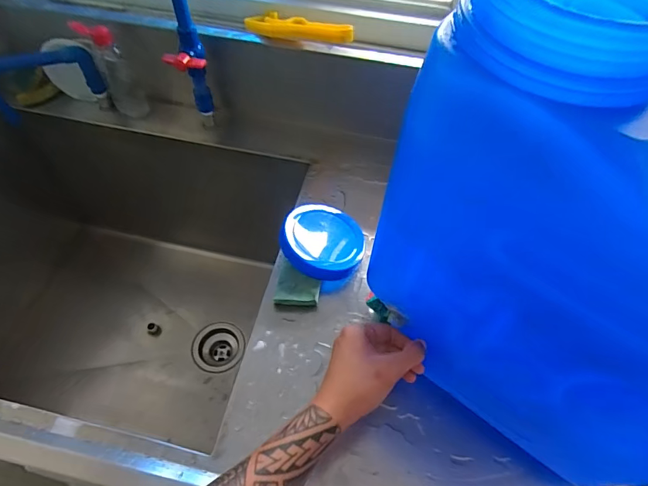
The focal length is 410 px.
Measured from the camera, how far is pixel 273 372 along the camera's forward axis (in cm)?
50.5

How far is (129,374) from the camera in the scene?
2.844ft

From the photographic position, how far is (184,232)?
1.150 metres

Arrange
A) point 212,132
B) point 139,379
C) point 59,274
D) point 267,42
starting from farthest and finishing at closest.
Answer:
1. point 59,274
2. point 139,379
3. point 212,132
4. point 267,42

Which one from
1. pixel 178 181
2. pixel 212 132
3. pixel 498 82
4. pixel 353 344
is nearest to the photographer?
pixel 498 82

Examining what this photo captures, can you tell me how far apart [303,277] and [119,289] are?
682 millimetres

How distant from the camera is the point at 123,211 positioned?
1026mm

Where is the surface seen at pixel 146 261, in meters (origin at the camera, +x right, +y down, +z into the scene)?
(-0.467, 0.049, 1.082)

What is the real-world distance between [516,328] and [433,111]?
0.564ft

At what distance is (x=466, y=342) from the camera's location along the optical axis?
1.164 ft

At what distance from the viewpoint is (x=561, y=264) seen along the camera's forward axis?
24.8cm

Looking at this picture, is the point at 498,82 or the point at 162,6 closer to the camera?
the point at 498,82

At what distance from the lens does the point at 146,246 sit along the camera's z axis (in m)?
1.091

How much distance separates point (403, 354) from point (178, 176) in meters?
0.862

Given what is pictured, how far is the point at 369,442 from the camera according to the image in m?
0.469

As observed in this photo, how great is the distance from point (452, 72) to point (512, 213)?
91 mm

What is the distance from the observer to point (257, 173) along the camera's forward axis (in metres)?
1.131

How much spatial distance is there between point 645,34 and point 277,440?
0.363m

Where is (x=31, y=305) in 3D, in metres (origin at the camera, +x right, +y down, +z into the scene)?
(-0.643, 0.139, 0.903)

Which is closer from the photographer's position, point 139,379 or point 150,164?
point 139,379

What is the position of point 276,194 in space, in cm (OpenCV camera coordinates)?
(-13.5, -13.8, 116.1)

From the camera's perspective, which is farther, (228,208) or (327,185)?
(228,208)

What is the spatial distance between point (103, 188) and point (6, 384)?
466 millimetres
